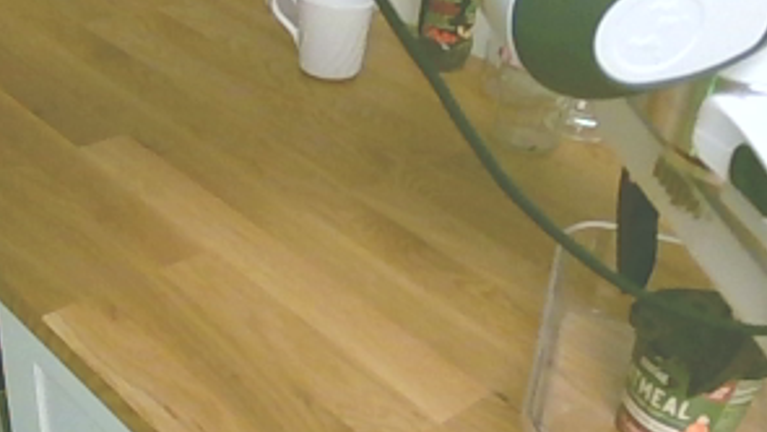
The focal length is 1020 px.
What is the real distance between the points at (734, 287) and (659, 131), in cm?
9.1
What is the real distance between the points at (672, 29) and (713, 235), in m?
0.16
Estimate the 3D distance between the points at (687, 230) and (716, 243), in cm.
2.5
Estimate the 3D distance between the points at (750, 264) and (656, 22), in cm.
16.3
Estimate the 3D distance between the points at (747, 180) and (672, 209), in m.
0.10
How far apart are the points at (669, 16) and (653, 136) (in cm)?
18.0
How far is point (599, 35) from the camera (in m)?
0.36
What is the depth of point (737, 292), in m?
0.49
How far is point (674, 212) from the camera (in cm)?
52.9
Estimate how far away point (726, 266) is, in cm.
49.5
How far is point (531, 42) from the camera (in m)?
0.37
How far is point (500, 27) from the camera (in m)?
0.38
